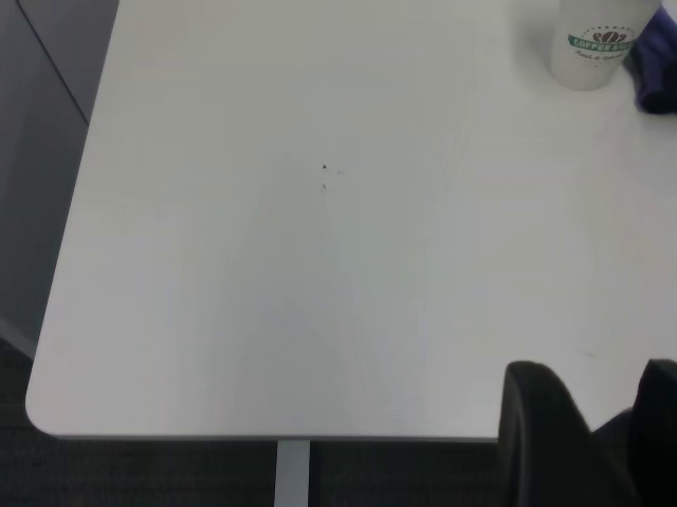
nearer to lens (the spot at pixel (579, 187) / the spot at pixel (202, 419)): the spot at pixel (202, 419)
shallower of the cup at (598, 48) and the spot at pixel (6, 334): the cup at (598, 48)
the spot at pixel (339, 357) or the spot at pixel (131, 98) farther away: the spot at pixel (131, 98)
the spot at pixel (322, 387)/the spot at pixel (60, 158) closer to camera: the spot at pixel (322, 387)
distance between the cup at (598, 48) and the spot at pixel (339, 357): 345 mm
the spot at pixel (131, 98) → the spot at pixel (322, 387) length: 340 mm
